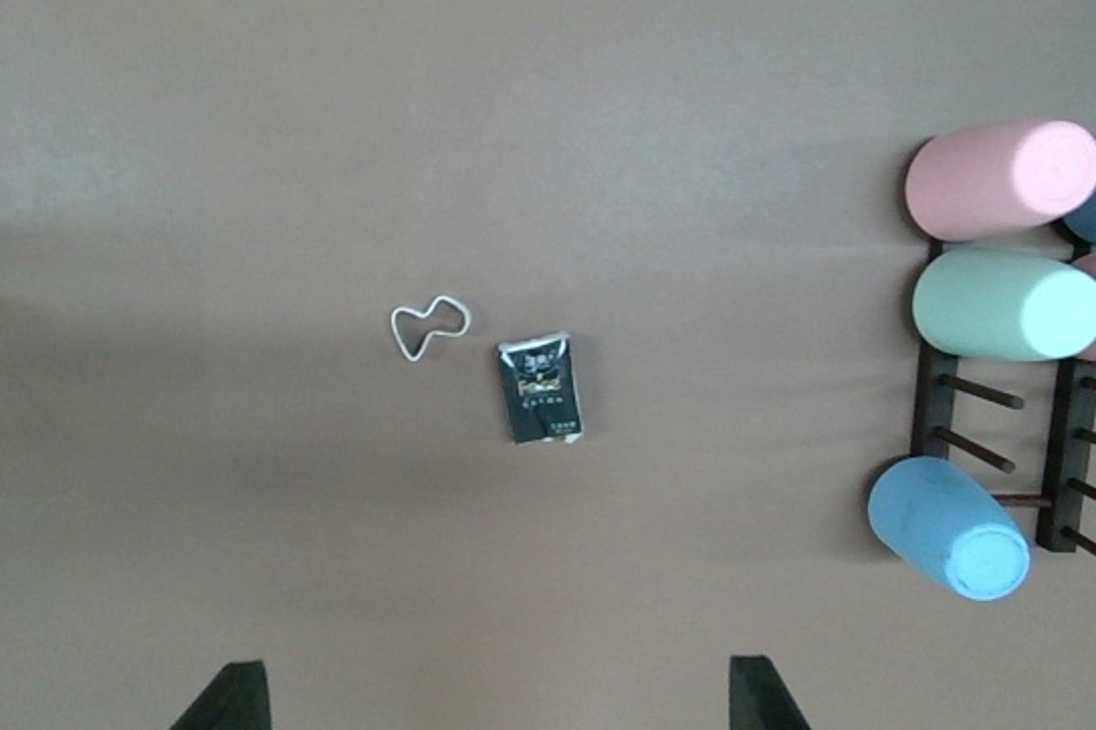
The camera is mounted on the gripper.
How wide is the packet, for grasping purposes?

5.1 centimetres.

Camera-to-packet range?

56.3 centimetres.

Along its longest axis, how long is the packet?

7.5 centimetres.

